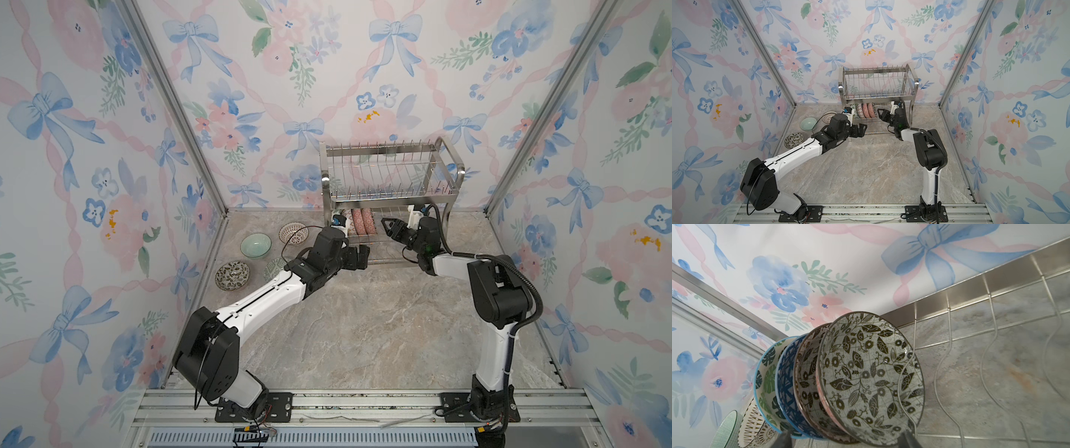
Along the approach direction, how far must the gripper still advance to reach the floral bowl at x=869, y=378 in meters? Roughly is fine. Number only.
0.12
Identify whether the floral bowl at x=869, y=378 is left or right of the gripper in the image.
right
